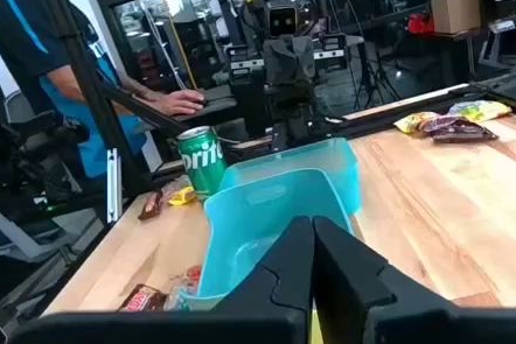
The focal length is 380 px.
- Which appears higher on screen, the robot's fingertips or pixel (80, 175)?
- pixel (80, 175)
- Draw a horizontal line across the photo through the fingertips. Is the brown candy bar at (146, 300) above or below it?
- below
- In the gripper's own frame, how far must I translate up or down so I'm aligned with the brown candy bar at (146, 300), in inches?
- down: 9.0 inches
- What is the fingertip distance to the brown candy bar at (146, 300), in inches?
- 14.6 inches
